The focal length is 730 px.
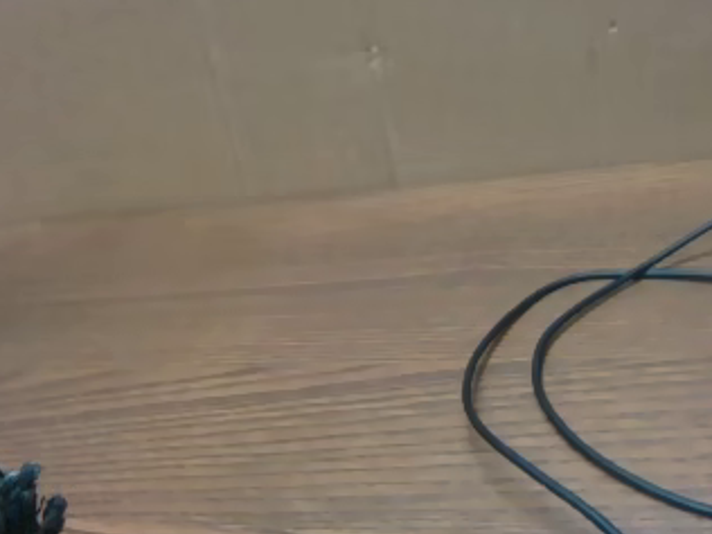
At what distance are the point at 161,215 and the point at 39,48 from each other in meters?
0.188

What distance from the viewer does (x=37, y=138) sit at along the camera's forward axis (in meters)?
0.731

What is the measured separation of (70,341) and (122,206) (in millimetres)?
241

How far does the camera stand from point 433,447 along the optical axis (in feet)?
1.187

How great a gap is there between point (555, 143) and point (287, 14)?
247 mm

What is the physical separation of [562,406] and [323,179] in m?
0.367

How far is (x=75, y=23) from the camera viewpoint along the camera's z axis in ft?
2.160

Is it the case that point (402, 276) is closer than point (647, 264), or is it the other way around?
point (647, 264)

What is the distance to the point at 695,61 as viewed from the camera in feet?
1.767

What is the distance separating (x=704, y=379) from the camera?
358 millimetres

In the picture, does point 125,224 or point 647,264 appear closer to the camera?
point 647,264

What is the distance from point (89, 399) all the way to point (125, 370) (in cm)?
3.1

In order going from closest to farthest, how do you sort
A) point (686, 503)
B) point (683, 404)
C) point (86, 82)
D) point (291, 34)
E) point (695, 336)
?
point (686, 503), point (683, 404), point (695, 336), point (291, 34), point (86, 82)

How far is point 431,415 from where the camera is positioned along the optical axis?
1.252 ft

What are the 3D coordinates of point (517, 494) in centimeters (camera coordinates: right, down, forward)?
(7.2, 10.0, 32.3)

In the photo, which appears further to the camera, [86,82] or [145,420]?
[86,82]

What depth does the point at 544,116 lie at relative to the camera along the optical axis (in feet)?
1.934

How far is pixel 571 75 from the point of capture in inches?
22.35

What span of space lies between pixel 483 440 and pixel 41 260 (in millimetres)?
482

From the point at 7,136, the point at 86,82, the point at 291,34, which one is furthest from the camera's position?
the point at 7,136

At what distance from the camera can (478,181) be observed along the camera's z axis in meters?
0.623

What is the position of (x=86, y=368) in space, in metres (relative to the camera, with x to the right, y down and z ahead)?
(-0.178, 0.067, 0.499)

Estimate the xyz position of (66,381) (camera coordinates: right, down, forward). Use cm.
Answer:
(-18.7, 7.4, 48.7)
